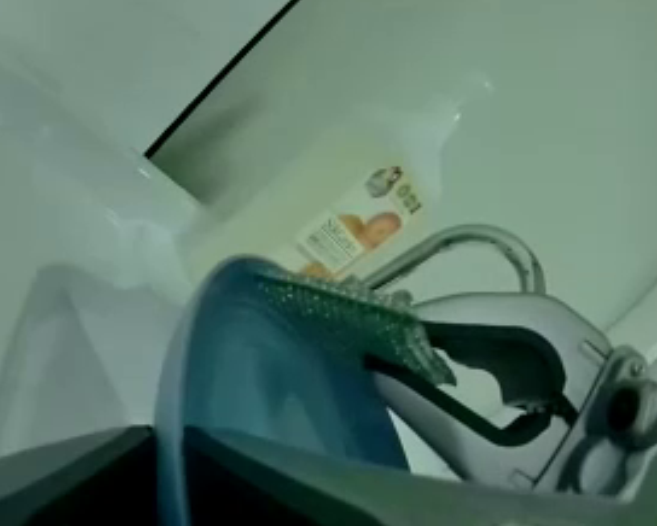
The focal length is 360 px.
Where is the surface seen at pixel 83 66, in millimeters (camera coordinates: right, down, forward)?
(-184, -167, 225)

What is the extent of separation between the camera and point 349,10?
1.410ft

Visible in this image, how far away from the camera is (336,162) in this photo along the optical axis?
0.941 feet

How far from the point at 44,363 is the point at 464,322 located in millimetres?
213

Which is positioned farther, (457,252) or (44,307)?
(457,252)

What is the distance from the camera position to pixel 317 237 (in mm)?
299

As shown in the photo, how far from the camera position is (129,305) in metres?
0.233

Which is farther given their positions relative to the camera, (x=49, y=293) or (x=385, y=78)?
(x=385, y=78)

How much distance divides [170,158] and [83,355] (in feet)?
1.105

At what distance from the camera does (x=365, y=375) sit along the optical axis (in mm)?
192

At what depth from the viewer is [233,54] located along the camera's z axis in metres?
0.277

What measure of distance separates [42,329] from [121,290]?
3.21 inches

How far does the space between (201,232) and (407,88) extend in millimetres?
374

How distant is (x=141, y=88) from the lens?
0.259m

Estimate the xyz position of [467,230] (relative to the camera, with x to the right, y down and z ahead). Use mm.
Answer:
(141, -31, 395)

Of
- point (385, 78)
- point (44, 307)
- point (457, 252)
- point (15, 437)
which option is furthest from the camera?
point (385, 78)

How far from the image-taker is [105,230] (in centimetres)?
25.5

